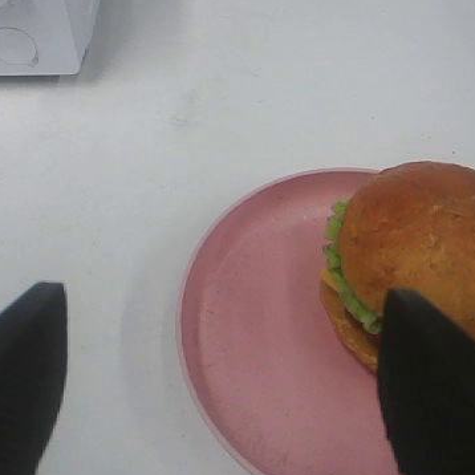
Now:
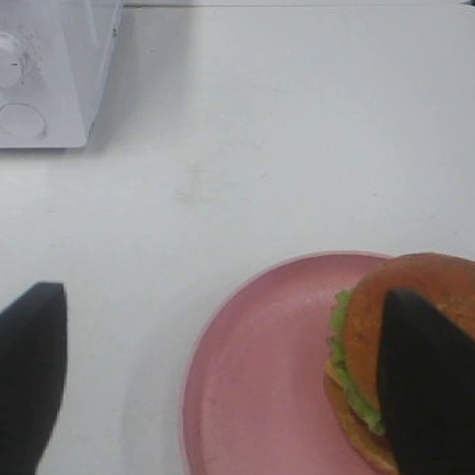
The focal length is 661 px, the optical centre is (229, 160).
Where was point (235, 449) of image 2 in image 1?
[233, 355]
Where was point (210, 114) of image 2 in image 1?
[205, 42]
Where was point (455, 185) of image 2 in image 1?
[453, 105]
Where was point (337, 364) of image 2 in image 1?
[333, 269]
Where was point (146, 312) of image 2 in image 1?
[143, 231]
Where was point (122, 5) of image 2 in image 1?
out of view
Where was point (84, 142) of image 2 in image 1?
[77, 69]
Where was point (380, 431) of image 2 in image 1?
[375, 331]
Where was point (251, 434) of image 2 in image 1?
[248, 342]
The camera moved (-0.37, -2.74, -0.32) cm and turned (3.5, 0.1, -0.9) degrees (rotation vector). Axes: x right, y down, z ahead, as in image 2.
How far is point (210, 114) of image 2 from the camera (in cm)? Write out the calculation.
In image 1: (205, 42)
Lens distortion: small
With the camera's turn undone = (205, 42) rotated by (-3.5, -0.1, 0.9) degrees = (206, 83)
Parallax in y = 83 - 114 = -31 px
Pixels from centre = 83 - 160 = -77 px
Depth = (focal length · move down - pixels from centre · move ahead) / parallax = (661 · (-2.74) - (-77) · (-0.32)) / (-31) = (-1811.14 - 24.64) / (-31) = -1835.78 / (-31) = 59.2 cm
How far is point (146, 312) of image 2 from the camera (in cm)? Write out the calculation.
In image 1: (143, 231)
Lens distortion: small
With the camera's turn undone = (143, 231) rotated by (-3.5, -0.1, 0.9) degrees = (140, 271)
Parallax in y = 271 - 312 = -41 px
Pixels from centre = 271 - 160 = 111 px
Depth = (focal length · move down - pixels from centre · move ahead) / parallax = (661 · (-2.74) - 111 · (-0.32)) / (-41) = (-1811.14 - (-35.52)) / (-41) = -1775.62 / (-41) = 43.3 cm
